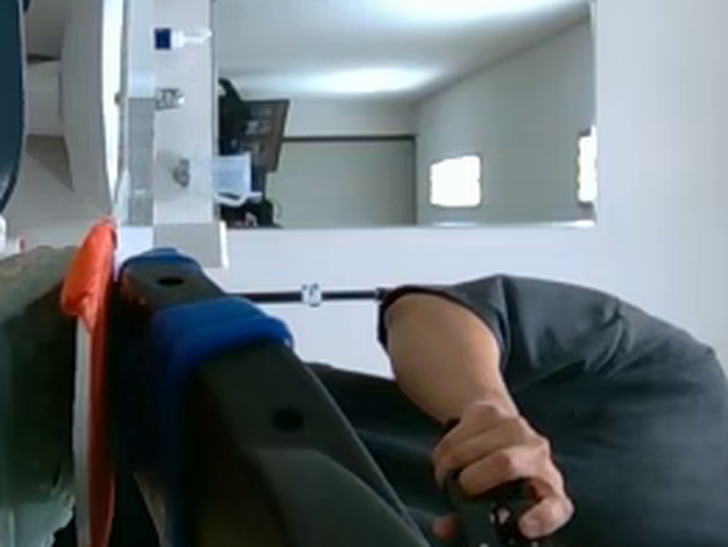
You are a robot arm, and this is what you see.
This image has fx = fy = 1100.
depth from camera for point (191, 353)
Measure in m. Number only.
0.10

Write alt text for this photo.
A person in a dark shirt grips a black object in a white room, with a dark gripper part wrapped in blue in the foreground.

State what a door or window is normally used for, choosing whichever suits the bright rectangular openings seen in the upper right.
Letting in daylight

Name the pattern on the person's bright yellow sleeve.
The sleeve is dark grey, not yellow.

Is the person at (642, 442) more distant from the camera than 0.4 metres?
yes

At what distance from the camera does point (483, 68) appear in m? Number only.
3.01

